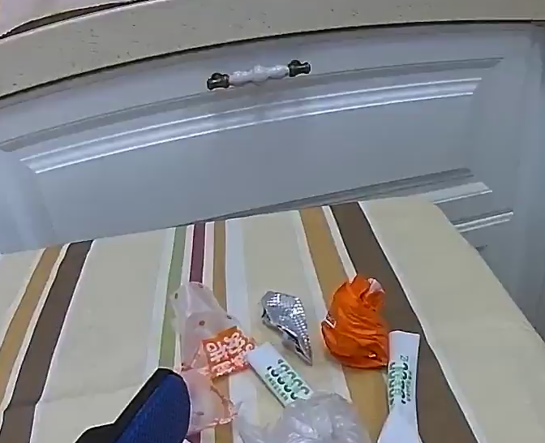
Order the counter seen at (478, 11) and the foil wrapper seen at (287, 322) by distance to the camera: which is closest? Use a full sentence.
The nearer to the camera, of the counter seen at (478, 11) and the foil wrapper seen at (287, 322), is the foil wrapper.

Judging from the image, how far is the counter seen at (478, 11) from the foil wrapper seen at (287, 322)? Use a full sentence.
The foil wrapper seen at (287, 322) lies at a distance from the counter seen at (478, 11) of about 46.4 centimetres.

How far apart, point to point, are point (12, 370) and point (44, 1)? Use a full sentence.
The real-world distance between point (12, 370) and point (44, 1) is approximately 49.9 centimetres.

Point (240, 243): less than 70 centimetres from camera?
yes

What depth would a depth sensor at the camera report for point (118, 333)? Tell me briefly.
Measured from the camera, point (118, 333) is 38.1 centimetres away.

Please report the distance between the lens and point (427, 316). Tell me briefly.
Point (427, 316) appears at a camera distance of 34.4 centimetres.

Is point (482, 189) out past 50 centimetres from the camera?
yes

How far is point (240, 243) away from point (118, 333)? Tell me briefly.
Going straight from point (240, 243) to point (118, 333) covers 14.7 centimetres.

